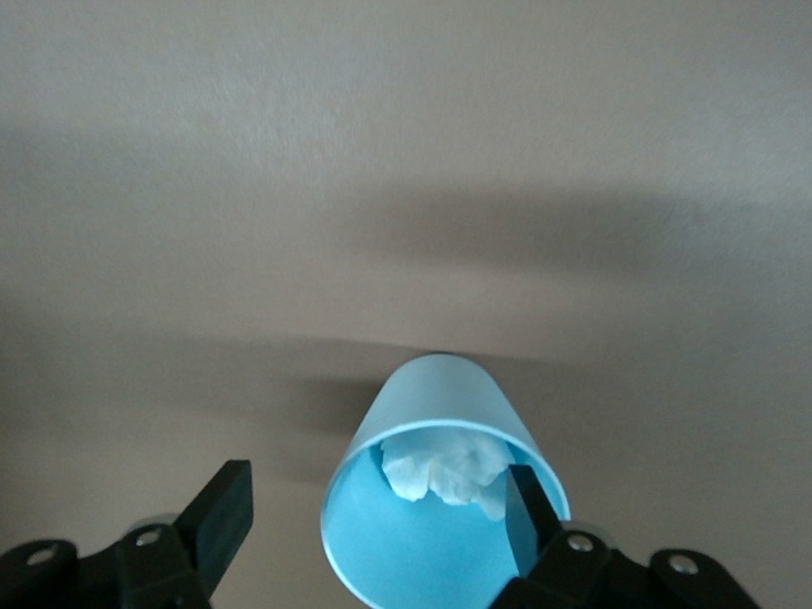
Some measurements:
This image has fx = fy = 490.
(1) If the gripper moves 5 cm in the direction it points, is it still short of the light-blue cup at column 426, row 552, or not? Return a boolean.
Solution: False
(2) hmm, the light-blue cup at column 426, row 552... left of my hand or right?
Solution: Right, no doubt.
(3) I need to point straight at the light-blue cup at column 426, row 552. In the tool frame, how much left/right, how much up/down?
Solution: You'd move 1.7 cm to the right and 3.3 cm down.
